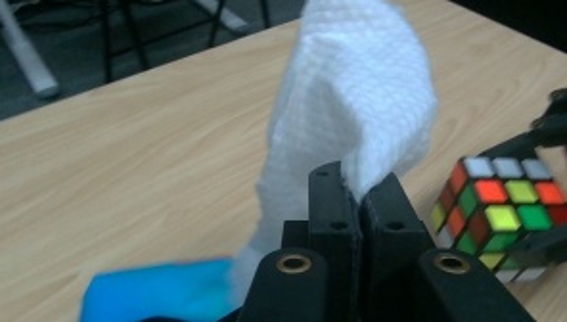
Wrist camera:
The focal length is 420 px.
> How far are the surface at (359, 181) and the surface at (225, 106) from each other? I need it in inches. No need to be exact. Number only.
13
